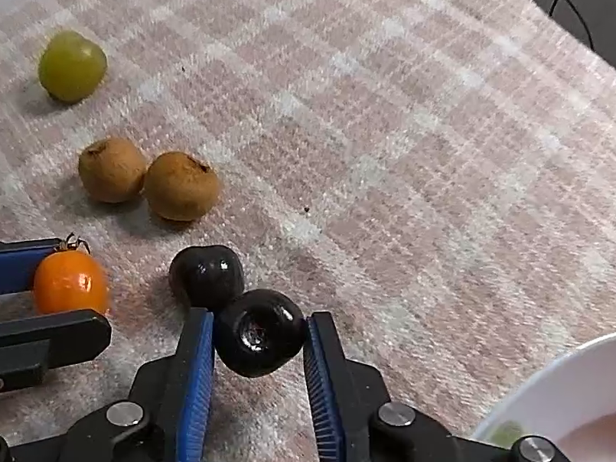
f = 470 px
(1) To bring the tomato at (69, 279) to the middle of the view, should the image content be dragged right or left?
(1) left (2) right
Solution: (2)
(2) The arm nudges the tomato at (69, 279) directly toward the dark round fruit at (260, 328). In which image direction does the tomato at (69, 279) move, left or right?
(1) right (2) left
Solution: (1)
